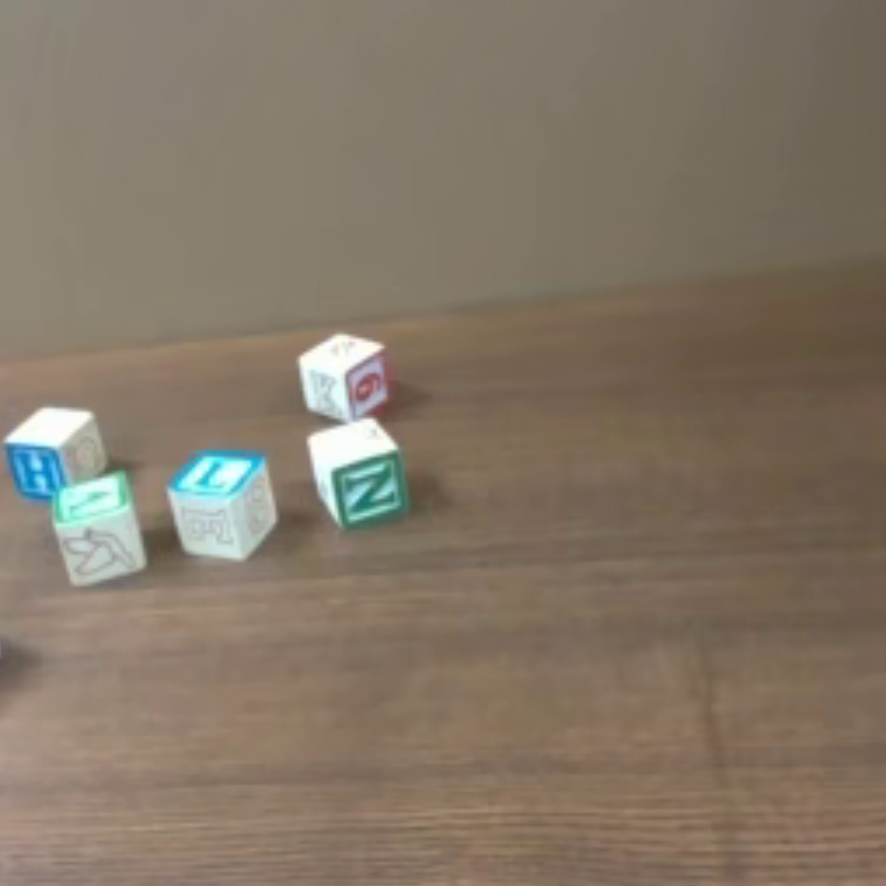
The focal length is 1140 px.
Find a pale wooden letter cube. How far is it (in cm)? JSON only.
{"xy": [92, 511], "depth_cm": 44.2}
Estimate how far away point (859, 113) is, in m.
0.580
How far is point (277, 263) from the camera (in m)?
0.633
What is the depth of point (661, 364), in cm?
53.9
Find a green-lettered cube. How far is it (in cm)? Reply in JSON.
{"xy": [357, 455], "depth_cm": 45.0}
